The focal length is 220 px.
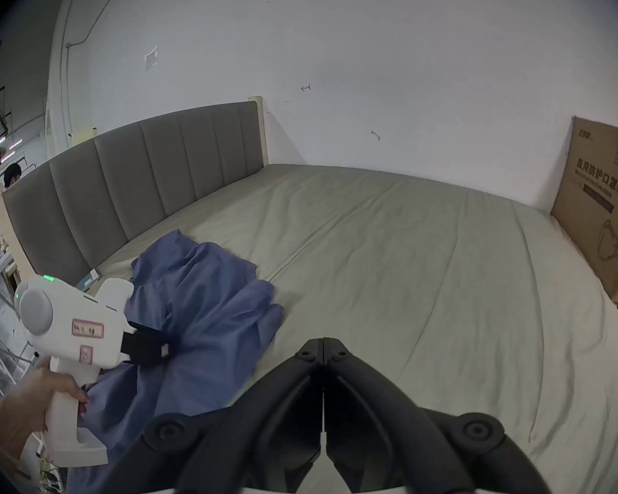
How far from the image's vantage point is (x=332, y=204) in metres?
0.648

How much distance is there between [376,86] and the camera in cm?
75.1

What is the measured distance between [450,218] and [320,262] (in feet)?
1.375

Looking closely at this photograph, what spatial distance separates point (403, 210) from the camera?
0.591 meters

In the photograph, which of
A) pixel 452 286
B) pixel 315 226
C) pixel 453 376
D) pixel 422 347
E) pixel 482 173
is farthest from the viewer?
pixel 482 173

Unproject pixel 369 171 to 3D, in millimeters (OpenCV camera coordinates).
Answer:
(264, -336, 922)

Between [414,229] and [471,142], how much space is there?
606 millimetres

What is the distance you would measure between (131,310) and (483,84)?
1307 millimetres

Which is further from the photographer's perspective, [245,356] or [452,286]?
[452,286]

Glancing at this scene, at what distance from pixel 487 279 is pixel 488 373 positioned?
0.211 meters

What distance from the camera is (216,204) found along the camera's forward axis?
720mm

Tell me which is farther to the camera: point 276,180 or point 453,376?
point 276,180

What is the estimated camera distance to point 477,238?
45.9 cm

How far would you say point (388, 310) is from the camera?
317 mm

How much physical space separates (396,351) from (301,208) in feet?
1.544

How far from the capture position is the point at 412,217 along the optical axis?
55.8 centimetres

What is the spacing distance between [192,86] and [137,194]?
42.07 inches

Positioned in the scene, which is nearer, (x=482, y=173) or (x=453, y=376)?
(x=453, y=376)

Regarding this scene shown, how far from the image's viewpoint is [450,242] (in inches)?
17.76

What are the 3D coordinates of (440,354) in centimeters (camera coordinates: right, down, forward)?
(17.7, 14.7, 24.1)

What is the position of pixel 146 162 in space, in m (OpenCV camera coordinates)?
(-0.536, -0.275, 0.565)

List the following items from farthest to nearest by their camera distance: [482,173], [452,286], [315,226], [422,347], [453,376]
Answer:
[482,173], [315,226], [452,286], [422,347], [453,376]

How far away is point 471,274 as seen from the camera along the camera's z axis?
35.9cm
